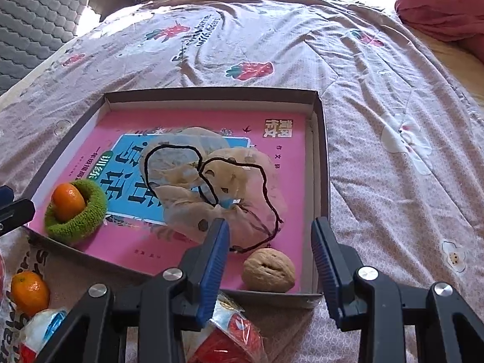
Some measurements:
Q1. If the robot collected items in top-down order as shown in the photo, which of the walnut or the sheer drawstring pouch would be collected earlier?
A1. The sheer drawstring pouch

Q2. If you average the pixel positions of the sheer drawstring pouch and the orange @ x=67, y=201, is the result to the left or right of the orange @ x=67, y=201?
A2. Right

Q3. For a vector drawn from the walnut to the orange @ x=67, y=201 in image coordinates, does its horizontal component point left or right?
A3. Left

